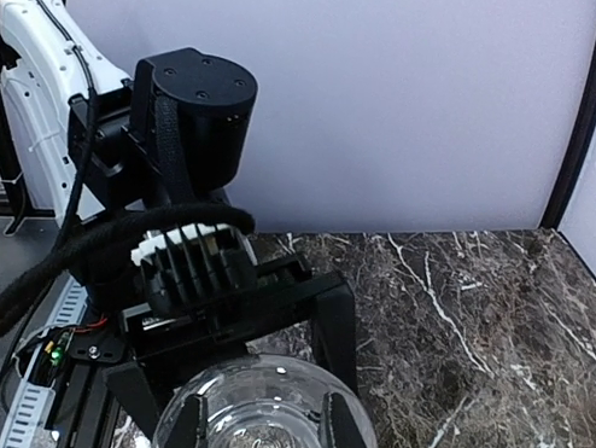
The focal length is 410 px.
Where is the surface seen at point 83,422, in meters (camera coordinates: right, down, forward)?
(-0.220, 0.212, 0.360)

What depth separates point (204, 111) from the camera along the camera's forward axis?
0.189 m

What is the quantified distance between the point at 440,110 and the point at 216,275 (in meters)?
0.569

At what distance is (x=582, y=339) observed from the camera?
0.477 metres

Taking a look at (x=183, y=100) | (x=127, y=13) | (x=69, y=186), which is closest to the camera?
(x=183, y=100)

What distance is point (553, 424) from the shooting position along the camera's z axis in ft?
1.245

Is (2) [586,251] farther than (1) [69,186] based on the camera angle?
Yes

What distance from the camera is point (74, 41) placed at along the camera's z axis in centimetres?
28.5

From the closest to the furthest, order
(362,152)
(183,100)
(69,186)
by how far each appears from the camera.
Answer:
(183,100), (69,186), (362,152)

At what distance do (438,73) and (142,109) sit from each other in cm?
48.5

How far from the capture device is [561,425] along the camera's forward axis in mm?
376

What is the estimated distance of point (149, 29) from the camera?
49.4 centimetres

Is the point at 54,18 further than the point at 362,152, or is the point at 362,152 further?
the point at 362,152

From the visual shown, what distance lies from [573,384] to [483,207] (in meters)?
0.373

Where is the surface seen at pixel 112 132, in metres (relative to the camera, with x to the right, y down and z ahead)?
(-0.122, -0.060, 0.249)

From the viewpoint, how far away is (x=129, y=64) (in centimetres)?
52.0

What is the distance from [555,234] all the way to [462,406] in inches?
17.12

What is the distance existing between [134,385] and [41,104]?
1.079ft

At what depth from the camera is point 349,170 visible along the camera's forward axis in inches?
25.44

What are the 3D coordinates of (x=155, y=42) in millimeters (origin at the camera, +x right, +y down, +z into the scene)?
(-194, -248, 506)

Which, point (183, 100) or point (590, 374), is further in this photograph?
point (590, 374)

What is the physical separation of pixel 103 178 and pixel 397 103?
463 millimetres

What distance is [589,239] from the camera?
0.631 metres
